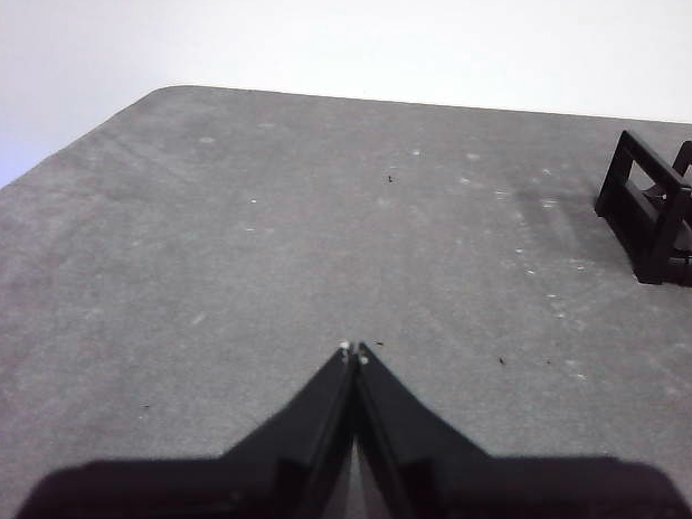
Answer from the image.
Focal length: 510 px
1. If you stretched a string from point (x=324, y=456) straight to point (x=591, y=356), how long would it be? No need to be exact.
27cm
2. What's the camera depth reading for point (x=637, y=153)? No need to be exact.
42cm
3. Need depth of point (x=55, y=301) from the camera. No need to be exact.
33cm
